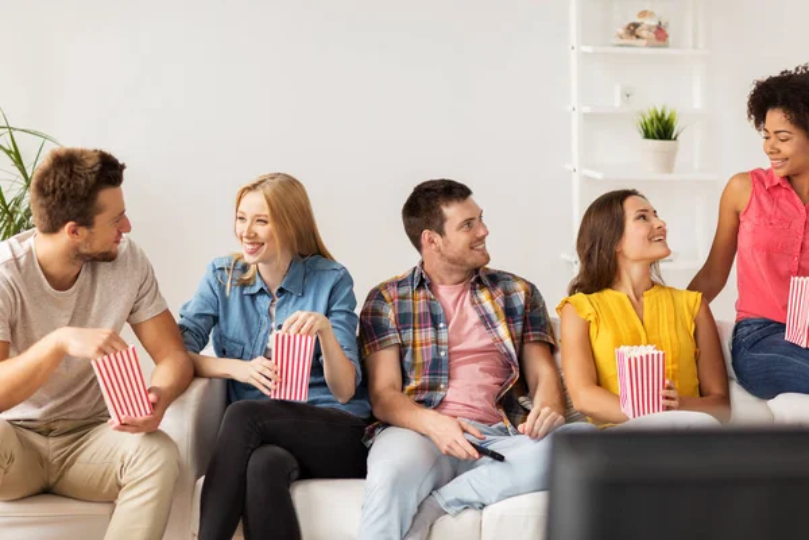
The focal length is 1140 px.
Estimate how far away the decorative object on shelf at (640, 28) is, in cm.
478.5
